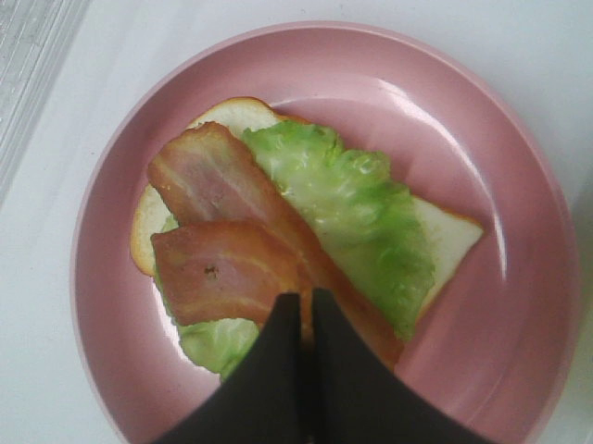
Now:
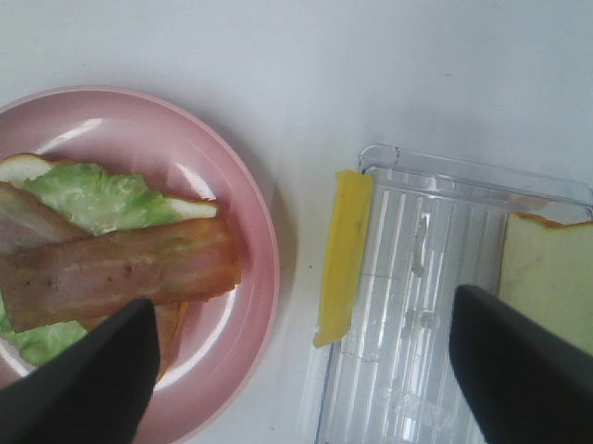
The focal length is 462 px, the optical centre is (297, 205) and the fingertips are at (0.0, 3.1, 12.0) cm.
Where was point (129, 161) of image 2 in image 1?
[367, 137]
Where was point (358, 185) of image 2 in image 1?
out of view
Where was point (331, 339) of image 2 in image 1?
out of view
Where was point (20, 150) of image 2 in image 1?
[248, 94]
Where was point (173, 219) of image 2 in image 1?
[415, 229]
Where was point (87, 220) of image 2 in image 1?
[303, 199]
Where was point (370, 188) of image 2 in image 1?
out of view
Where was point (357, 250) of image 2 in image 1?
out of view
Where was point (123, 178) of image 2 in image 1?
[364, 155]
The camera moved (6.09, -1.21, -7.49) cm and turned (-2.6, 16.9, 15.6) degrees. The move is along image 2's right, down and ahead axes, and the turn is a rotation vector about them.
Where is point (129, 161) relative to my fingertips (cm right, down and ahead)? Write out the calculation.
Match in image 1: (367, 137)
Lens distortion: small
With the camera's turn undone = (367, 137) rotated by (2.6, -16.9, -15.6) degrees = (207, 117)
Shift in x = 207 - 129 = 78 px
Pixels from centre = 207 - 297 = -90 px
Depth = (focal length * move right - pixels from centre * move ahead) / shift = (462 * 6.09 - (-90) * (-7.49)) / 78 = (2813.58 - 674.1) / 78 = 2139.48 / 78 = 27.4 cm
Right of the camera = (x - centre x) * depth / focal length = (129 - 297) * 27.4 / 462 = -10.0 cm
Down from the camera = (y - centre y) * depth / focal length = (161 - 205) * 27.4 / 462 = -2.6 cm
From the fingertips = (right, down, depth) - fingertips = (-10.0, -2.6, 27.4) - (0.0, 3.1, 12.0) = (-10.0, -5.7, 15.4) cm
Would the fingertips close on that exact spot? no
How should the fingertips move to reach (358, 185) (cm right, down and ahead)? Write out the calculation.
Match in image 1: out of view, so can't triangulate
Depth ~ 23.1 cm
Right of the camera = (x - centre x) * depth / focal length = (358 - 297) * 23.1 / 462 = 3.1 cm
Down from the camera = (y - centre y) * depth / focal length = (185 - 205) * 23.1 / 462 = -1.0 cm
From the fingertips = (right, down, depth) - fingertips = (3.1, -1.0, 23.1) - (0.0, 3.1, 12.0) = (3.1, -4.1, 11.1) cm
Would the fingertips close on that exact spot? no
